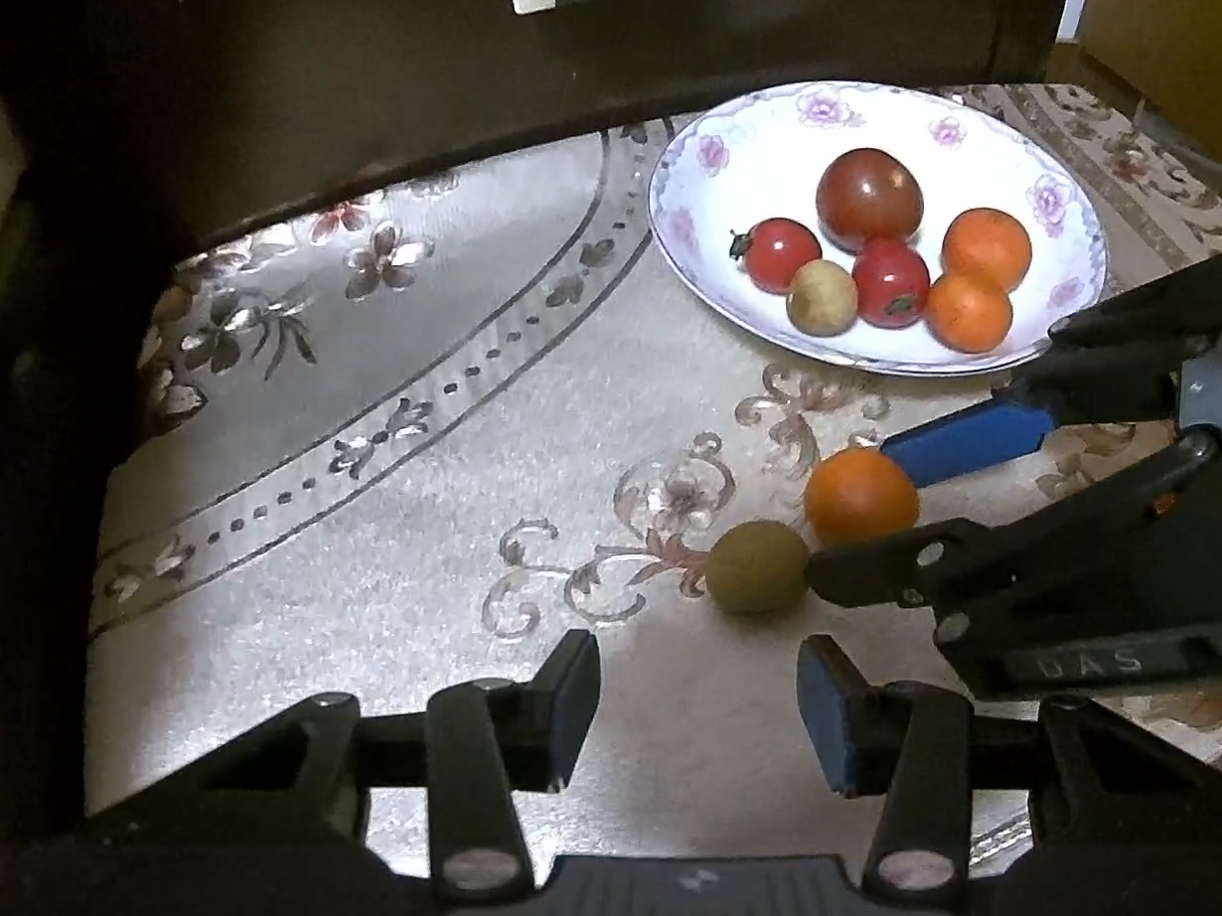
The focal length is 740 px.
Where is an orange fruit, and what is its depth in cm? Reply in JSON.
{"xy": [858, 494], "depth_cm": 19.6}
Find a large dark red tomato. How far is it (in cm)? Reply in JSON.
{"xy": [869, 194], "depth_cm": 25.6}
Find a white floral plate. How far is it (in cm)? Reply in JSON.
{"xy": [753, 158], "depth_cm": 30.9}
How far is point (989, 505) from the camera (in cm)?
23.1
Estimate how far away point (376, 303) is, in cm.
28.5
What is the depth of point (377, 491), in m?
0.236
